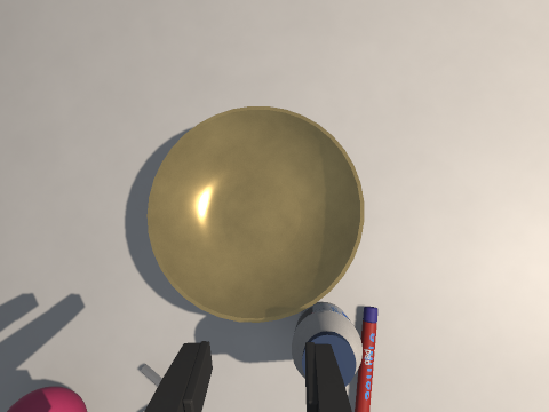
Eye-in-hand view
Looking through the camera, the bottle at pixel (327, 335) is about 20 cm away.
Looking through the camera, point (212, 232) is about 33 cm away.
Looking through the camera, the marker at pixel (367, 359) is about 29 cm away.
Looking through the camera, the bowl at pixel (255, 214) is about 33 cm away.
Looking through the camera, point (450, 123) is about 33 cm away.
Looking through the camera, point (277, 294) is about 30 cm away.
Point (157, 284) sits 33 cm from the camera.
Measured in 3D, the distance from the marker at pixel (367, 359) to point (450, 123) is 22 cm.
